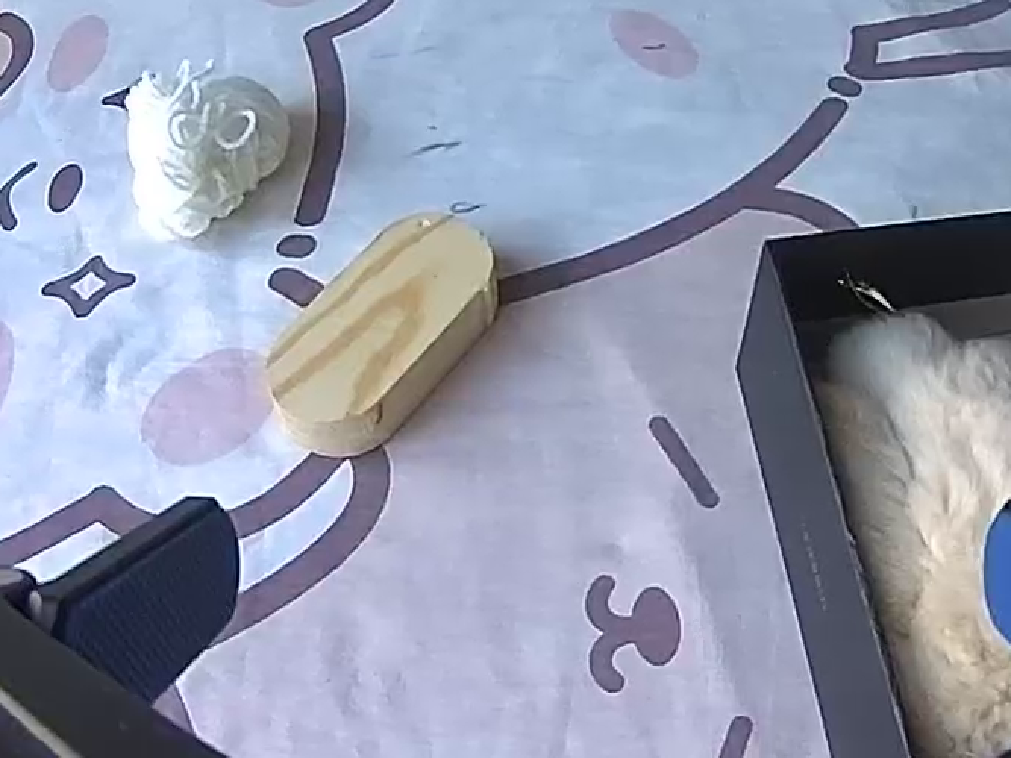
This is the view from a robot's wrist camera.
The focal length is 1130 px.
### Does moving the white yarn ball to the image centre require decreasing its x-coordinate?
no

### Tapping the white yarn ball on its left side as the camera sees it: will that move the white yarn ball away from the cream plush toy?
no

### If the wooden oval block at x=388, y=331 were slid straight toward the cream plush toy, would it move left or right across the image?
right

